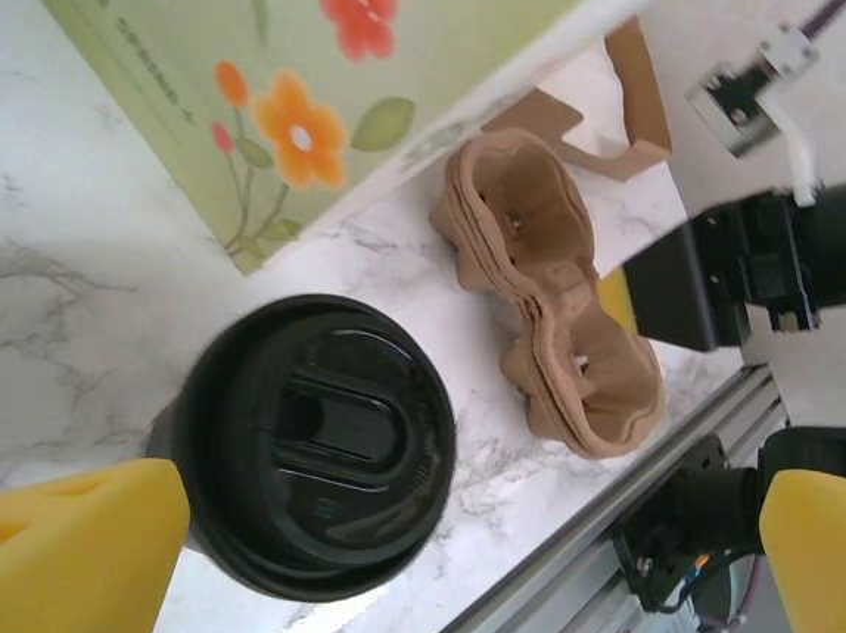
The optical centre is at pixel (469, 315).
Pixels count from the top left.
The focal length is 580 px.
Could you estimate the x, y, z coordinates of the brown pulp cup carrier relative to the camera? I'd like them in millimetres, and the axes are x right, y down, z forward.
(30, -70, 407)
Where in 3D space is the squat black cylinder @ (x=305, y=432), relative to the camera? Use the camera axes x right, y down, z forward and give the answer in millimetres.
(-42, 30, 149)
